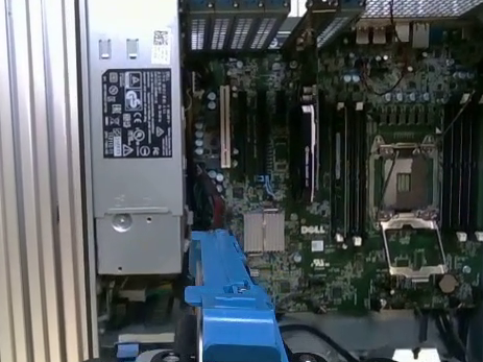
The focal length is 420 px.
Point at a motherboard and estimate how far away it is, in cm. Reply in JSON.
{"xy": [336, 155], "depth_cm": 44.9}
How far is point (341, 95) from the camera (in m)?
0.447
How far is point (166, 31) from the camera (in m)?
0.300
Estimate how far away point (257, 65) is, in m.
0.448
